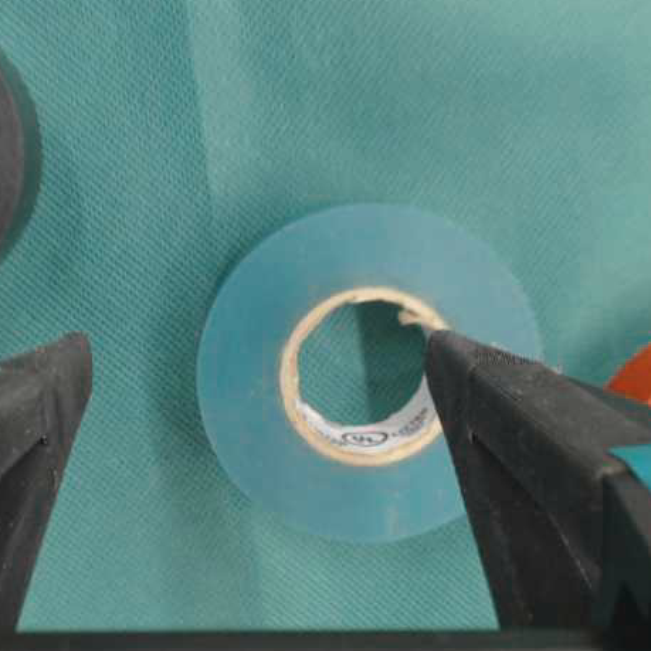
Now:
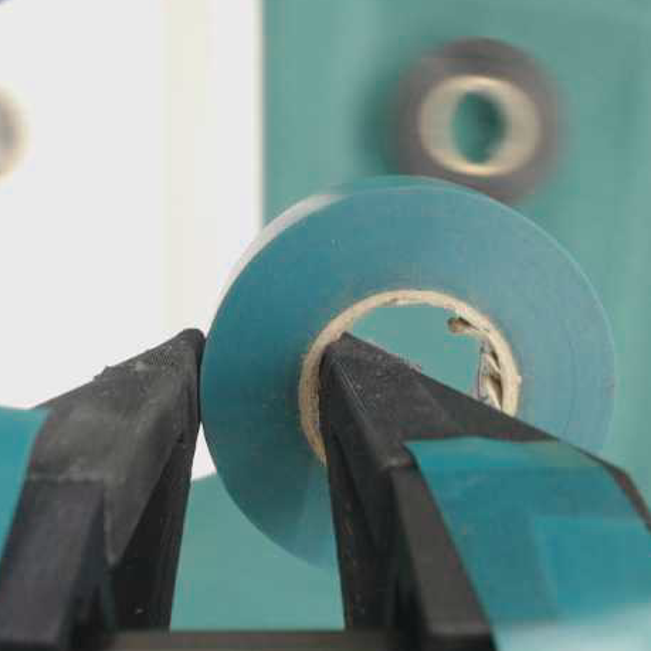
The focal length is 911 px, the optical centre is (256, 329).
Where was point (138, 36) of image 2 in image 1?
out of view
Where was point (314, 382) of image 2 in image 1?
moved
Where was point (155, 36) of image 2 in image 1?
out of view
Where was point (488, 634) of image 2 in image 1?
on the gripper
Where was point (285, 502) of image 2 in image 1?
moved
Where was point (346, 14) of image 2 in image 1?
out of view
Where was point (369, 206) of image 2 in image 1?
moved
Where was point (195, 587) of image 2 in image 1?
out of view
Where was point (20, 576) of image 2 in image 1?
on the gripper
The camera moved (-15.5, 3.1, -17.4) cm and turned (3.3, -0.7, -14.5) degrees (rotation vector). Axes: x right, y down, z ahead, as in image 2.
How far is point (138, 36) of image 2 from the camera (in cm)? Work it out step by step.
Match in image 1: out of view, so can't triangulate
Depth ≈ 36.9 cm
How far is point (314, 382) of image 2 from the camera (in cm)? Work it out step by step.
Match in image 1: it moved, so can't triangulate
Depth ≈ 14.6 cm
